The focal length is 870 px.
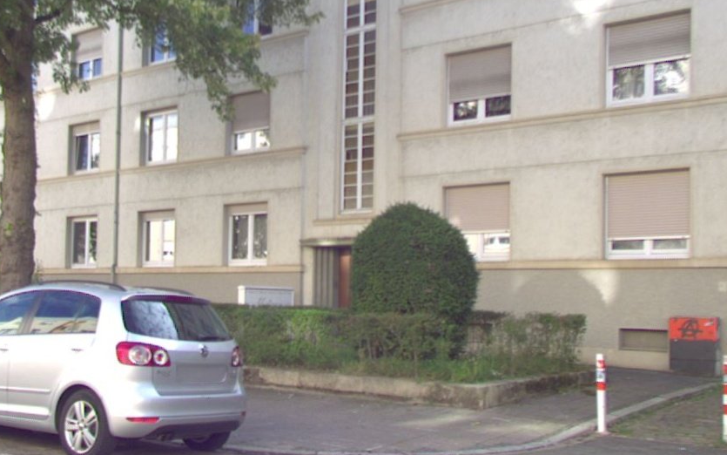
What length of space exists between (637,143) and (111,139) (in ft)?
52.6

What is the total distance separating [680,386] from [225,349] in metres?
9.55

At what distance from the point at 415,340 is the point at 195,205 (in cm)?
1365

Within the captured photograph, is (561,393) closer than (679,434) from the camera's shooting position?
No

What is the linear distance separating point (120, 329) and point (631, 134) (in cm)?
1334

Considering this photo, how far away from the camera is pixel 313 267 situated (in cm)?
2231

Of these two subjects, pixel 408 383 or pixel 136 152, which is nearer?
pixel 408 383

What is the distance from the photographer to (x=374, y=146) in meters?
21.7

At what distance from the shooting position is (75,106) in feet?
91.8

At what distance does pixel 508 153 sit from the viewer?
19.5 metres

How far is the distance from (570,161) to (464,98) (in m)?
2.99

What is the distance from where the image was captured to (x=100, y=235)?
1207 inches

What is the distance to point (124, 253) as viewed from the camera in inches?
1028

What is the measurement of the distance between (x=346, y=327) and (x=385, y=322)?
2.70ft

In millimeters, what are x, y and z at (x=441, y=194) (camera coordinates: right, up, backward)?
(1726, 710, -20338)

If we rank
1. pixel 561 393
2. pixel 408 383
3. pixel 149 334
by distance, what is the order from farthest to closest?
1. pixel 561 393
2. pixel 408 383
3. pixel 149 334

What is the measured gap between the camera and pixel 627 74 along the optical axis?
18.9m

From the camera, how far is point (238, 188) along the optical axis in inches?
933

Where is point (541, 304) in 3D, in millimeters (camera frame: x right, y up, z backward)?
(3642, -1584, -18827)

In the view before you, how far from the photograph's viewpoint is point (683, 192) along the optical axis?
1771 centimetres

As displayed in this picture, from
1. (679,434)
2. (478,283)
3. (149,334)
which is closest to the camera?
(149,334)

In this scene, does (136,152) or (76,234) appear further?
(76,234)

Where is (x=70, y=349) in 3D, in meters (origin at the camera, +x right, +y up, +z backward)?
(-2.55, -1.02, -7.27)
